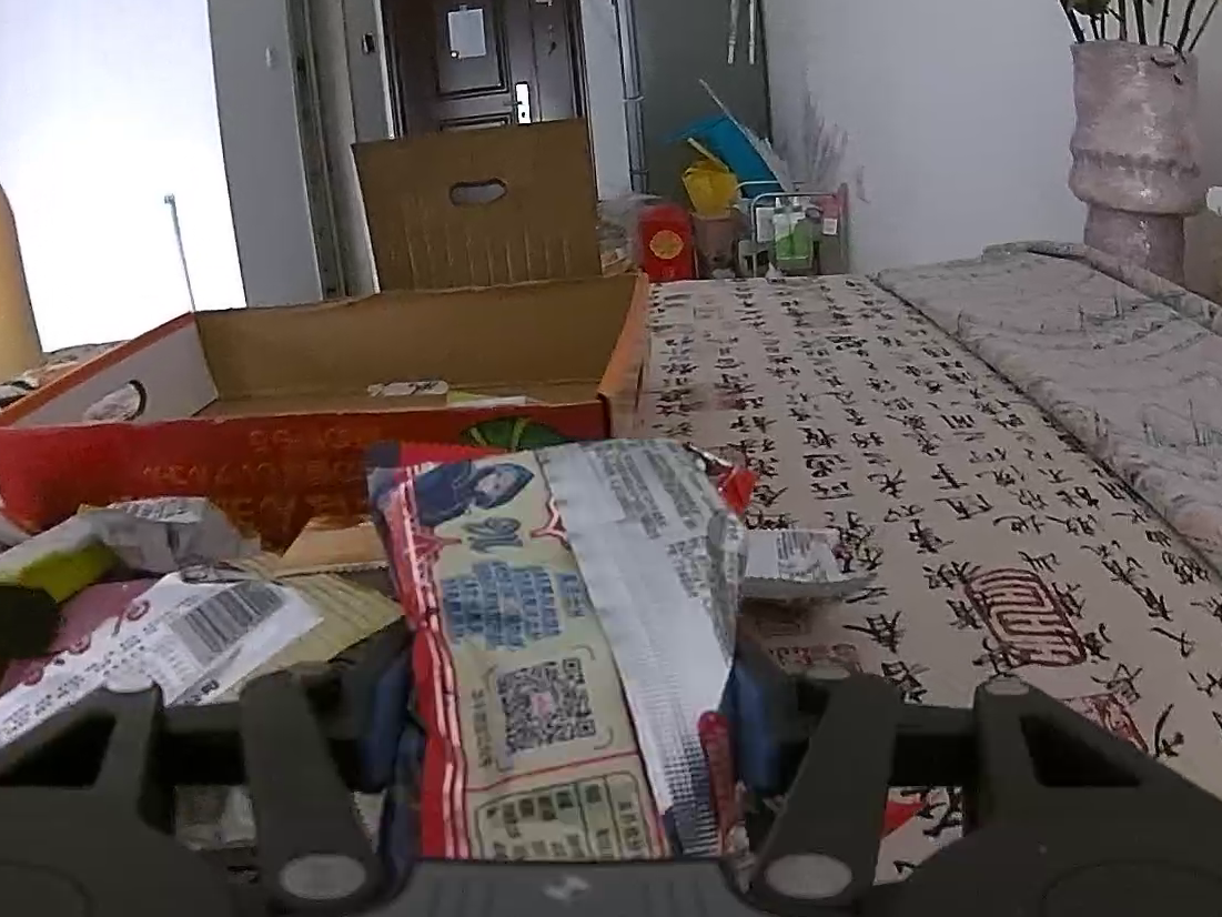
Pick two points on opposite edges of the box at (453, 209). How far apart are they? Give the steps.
True span ~ 38.1 cm
Opposite edges: (366, 218), (596, 196)
Apparent span = sqrt((596 - 366)**2 + (218 - 196)**2) = 231 px
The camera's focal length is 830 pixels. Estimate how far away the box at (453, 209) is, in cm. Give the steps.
Distance = focal length * true span / apparent span = 830 * 38.1 / 231 = 136.9 cm
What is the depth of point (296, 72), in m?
3.343
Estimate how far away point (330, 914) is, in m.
0.053
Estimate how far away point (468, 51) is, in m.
4.524
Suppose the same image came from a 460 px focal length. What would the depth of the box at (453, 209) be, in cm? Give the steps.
Distance = focal length * true span / apparent span = 460 * 38.1 / 231 = 75.9 cm
